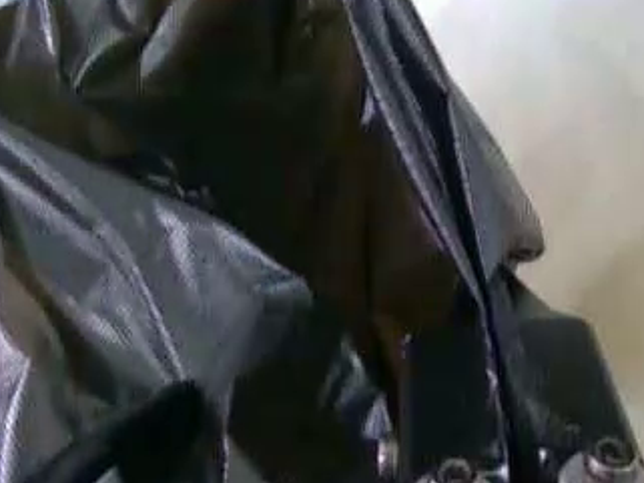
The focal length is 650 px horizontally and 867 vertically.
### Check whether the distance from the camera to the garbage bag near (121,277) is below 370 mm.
Yes.

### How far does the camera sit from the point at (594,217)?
297 mm.

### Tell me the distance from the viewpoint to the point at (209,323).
183 mm.

